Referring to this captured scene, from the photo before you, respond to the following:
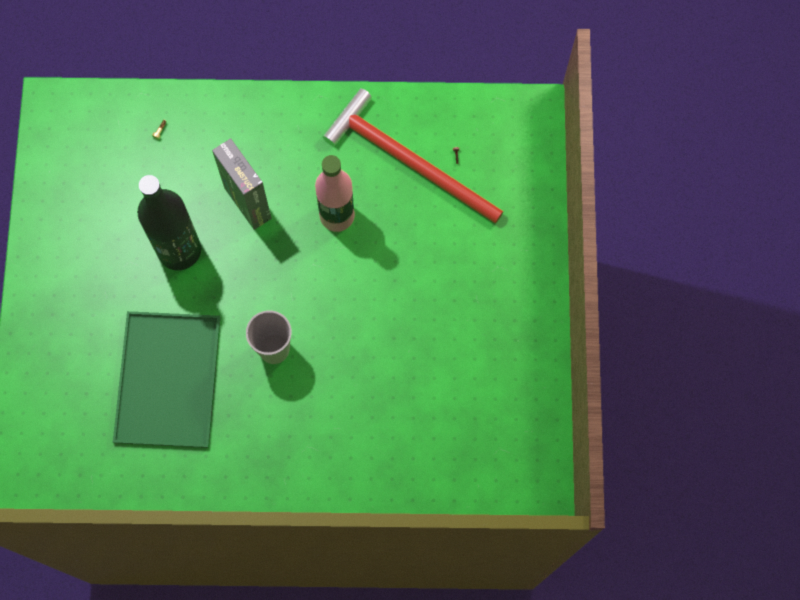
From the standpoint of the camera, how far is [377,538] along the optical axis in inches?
86.16

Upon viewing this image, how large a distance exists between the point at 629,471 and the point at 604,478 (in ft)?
0.20

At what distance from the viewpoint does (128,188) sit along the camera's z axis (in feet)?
7.79

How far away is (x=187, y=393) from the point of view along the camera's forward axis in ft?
7.45

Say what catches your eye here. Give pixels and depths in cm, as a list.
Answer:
- tray (167, 379): 227.6 cm
- hammer (405, 155): 236.8 cm

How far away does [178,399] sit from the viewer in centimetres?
226.7

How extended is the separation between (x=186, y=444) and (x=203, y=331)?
19.3cm

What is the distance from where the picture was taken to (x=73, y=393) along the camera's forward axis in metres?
2.27

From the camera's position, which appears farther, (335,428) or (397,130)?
(397,130)

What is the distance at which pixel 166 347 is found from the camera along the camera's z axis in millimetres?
2292

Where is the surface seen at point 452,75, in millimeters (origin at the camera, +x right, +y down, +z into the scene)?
(131, -559, 3432)

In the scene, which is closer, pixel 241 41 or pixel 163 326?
pixel 163 326

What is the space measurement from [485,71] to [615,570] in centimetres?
125.4

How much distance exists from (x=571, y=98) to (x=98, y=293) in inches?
33.94

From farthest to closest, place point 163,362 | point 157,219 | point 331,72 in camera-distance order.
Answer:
1. point 331,72
2. point 163,362
3. point 157,219

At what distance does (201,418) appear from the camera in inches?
88.90

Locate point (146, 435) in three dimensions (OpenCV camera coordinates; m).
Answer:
(-0.413, 0.221, 2.250)

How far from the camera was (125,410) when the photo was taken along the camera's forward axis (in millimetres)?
2261
